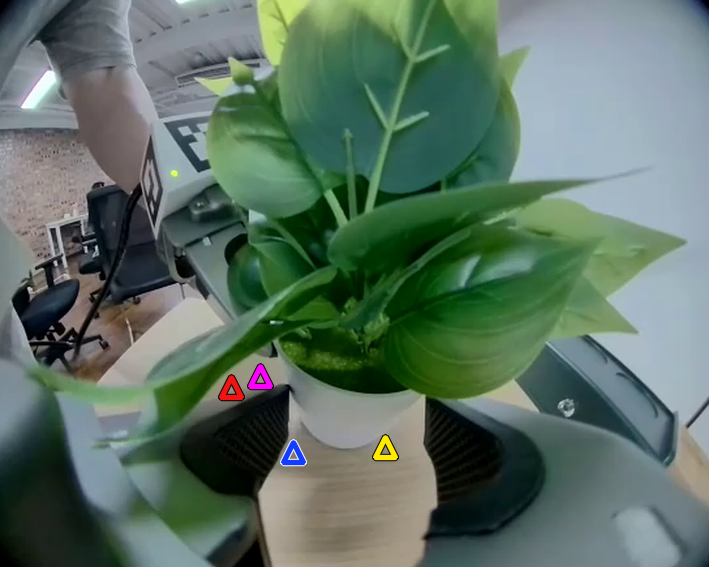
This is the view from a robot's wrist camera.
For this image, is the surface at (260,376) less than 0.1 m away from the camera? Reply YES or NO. NO
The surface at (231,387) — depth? The distance between the lens and the surface at (231,387) is 0.149 m.
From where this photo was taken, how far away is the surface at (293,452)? The estimated depth of the surface at (293,452) from the camera is 0.112 m.
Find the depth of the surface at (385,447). The surface at (385,447) appears at a camera distance of 0.123 m.
